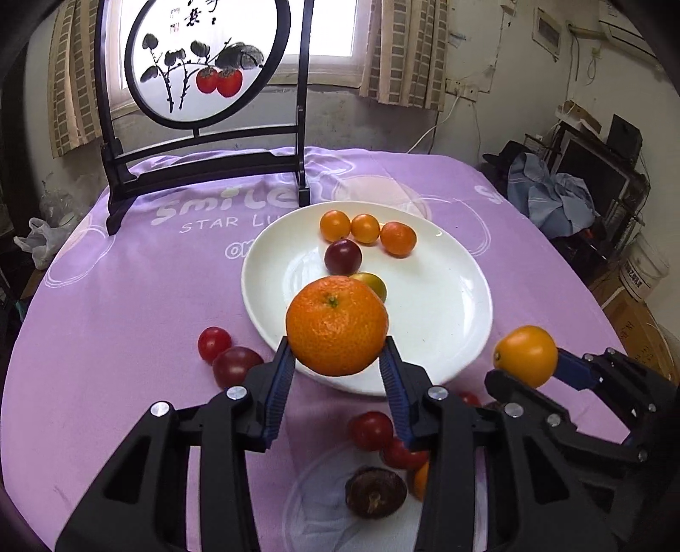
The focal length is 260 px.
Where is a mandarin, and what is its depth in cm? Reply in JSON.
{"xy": [336, 325], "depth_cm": 10.0}
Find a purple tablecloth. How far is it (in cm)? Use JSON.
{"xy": [127, 297], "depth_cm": 23.2}
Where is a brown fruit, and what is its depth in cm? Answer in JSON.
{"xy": [375, 492], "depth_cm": 12.8}
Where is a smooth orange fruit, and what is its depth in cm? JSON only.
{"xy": [527, 354], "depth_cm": 10.2}
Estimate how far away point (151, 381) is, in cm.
17.8
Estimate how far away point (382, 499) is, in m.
0.125
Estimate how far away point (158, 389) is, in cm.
17.5
